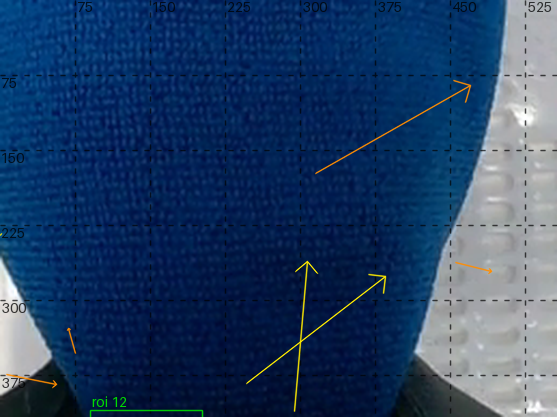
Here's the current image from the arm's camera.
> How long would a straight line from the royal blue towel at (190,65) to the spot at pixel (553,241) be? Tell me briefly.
Straight line: 20.5 centimetres.
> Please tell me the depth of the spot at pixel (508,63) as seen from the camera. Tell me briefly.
Approximately 26.8 centimetres.
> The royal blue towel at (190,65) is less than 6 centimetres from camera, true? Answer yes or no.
no
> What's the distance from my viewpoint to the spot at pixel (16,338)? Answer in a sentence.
That's 28.3 centimetres.
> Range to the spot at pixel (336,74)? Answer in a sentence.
It's roughly 9.1 centimetres from the lens.
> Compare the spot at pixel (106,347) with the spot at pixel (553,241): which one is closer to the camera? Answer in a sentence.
The closer one is the spot at pixel (106,347).
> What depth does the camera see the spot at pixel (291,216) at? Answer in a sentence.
It's 9.1 centimetres away.
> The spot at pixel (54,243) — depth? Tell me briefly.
Approximately 9.1 centimetres.
